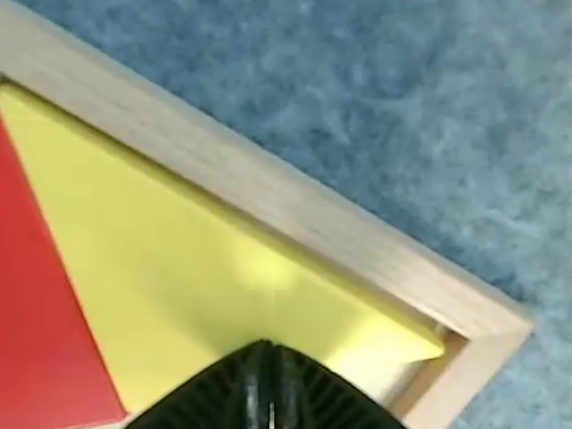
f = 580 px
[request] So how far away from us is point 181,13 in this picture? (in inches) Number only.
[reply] 3.9
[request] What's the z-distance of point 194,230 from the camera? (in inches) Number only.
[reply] 4.1
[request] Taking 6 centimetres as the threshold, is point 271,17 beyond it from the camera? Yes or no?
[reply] yes
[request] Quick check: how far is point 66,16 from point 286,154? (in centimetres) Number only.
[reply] 4.2
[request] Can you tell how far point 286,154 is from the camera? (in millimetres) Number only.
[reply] 106
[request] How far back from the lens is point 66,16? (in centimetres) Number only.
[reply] 10.0
